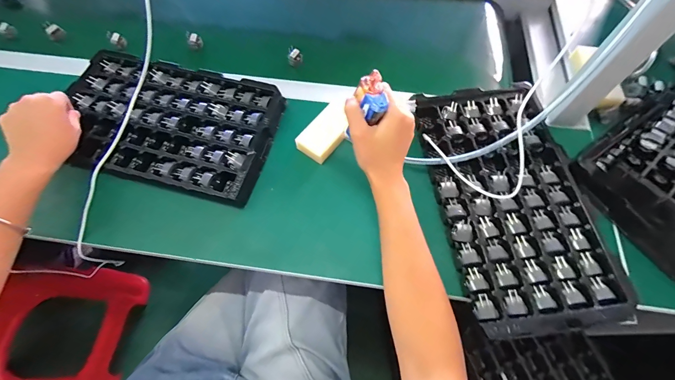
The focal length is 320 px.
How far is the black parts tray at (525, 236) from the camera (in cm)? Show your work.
Edge pixels: (478, 88), (555, 333)
True size ≈ 36.3 cm
Size in the image = √((555 - 478)² + (333 - 88)²) = 257 px
Depth = focal length · true size / size in the image = 320 · 36.3 / 257 = 45.2 cm
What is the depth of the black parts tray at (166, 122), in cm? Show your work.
Edge pixels: (65, 90), (272, 143)
True size ≈ 34.6 cm
Size in the image = √((272 - 65)² + (143 - 90)²) = 214 px
Depth = focal length · true size / size in the image = 320 · 34.6 / 214 = 51.7 cm
